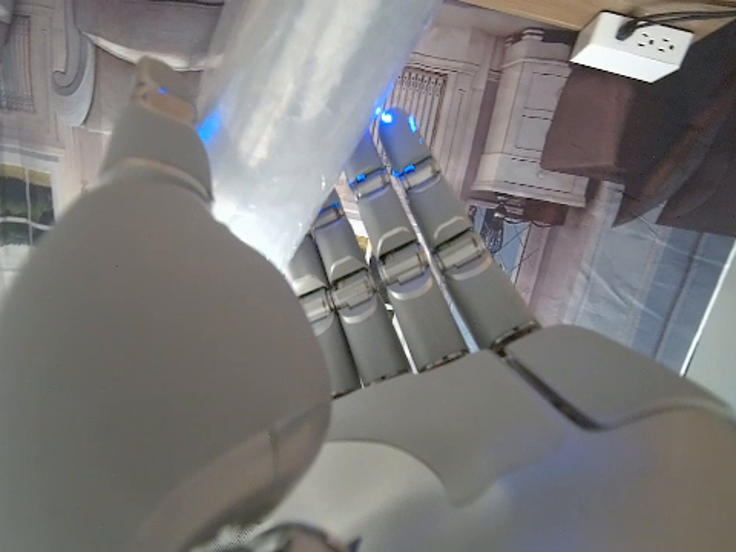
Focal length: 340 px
(1) What's the distance to the surface at (663, 356) from the camera position (cm)?
Solution: 73.8cm
(2) How far is the surface at (473, 82) located from the surface at (603, 161) (cm)?
Solution: 28.2cm
(3) Which one is more distant from the lens: the surface at (92, 37) or the surface at (710, 23)?
Solution: the surface at (92, 37)
(4) Camera-to-surface at (473, 82) range (cm)?
Solution: 68.3cm
(5) How far away does the surface at (603, 161) sit from the point where this was shot (cm)?
Solution: 69.1cm
(6) Measure the surface at (710, 23) to the surface at (663, 356), straight line. Report lengths in cm.
Solution: 53.0cm
(7) depth from camera for the surface at (629, 204)
Report lengths in cm.
Solution: 70.2cm
(8) Give an estimate of the distance between the surface at (713, 304) and the surface at (92, 37). Report lengths in cm.
Solution: 136.9cm
